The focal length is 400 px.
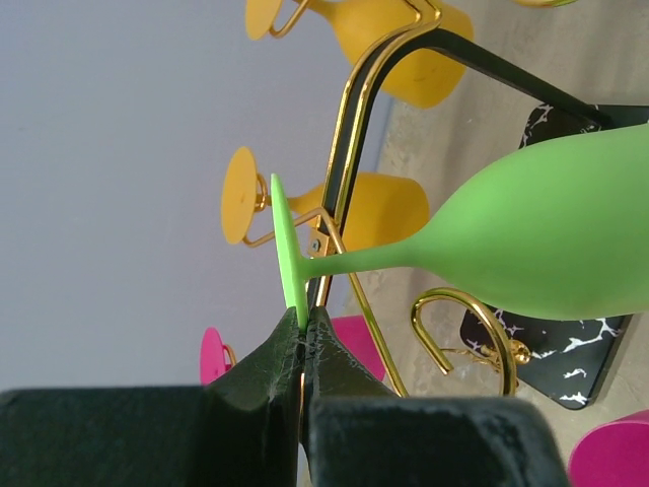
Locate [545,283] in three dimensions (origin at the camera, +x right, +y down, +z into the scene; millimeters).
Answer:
(78, 13, 143)

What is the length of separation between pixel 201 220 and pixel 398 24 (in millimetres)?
347

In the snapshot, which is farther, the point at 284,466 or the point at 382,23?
the point at 382,23

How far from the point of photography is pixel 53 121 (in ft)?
1.357

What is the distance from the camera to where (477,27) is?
1.545ft

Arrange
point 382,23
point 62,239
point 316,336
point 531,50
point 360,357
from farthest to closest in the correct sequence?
point 62,239 > point 531,50 > point 360,357 > point 382,23 > point 316,336

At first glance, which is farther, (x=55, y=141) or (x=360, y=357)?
(x=55, y=141)

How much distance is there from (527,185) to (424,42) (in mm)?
106

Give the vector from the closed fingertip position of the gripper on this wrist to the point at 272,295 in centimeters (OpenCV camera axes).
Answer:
(-8.1, 5.1, 46.6)

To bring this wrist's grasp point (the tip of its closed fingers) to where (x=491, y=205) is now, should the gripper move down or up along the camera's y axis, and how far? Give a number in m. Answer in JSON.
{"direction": "up", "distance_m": 0.040}

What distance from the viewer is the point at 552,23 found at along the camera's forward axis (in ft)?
1.302

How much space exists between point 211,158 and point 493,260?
0.436 m

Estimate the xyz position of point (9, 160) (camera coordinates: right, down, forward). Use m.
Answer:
(-0.333, -0.089, 0.405)

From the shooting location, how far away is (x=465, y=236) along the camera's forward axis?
5.80 inches

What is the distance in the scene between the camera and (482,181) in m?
0.155

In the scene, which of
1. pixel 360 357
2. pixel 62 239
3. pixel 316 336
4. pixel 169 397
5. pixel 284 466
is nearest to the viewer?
pixel 169 397

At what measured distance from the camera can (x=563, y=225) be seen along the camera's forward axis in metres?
0.136

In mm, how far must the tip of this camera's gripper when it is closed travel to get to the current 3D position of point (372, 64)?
126

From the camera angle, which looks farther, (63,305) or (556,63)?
(63,305)

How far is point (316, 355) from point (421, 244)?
0.248ft

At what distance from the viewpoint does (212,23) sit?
1.513ft

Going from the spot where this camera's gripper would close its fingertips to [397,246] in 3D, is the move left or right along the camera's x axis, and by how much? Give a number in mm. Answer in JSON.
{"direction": "right", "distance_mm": 35}

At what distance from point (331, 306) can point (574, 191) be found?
56.1cm

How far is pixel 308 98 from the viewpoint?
549mm

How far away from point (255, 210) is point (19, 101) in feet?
1.010

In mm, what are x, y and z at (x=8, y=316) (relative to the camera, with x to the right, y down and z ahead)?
(-367, 79, 446)

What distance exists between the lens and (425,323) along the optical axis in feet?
1.688
